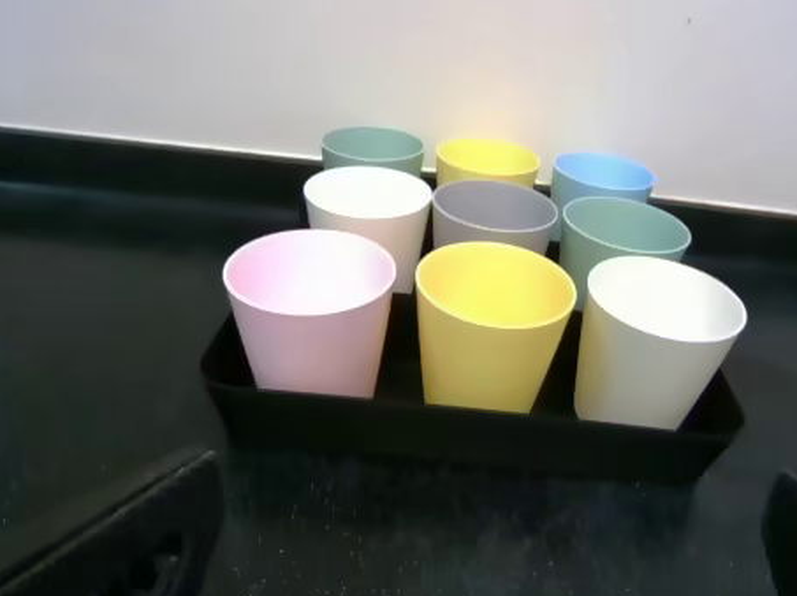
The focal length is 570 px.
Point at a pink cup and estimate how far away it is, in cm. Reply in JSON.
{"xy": [310, 276], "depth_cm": 29.3}
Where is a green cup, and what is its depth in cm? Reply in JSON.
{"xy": [354, 146], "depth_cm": 45.1}
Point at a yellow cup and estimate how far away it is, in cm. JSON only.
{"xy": [495, 289], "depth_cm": 30.4}
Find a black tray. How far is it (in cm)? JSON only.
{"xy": [389, 426], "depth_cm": 27.2}
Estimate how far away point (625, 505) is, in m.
0.28
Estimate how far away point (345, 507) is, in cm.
26.2
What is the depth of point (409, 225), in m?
0.34
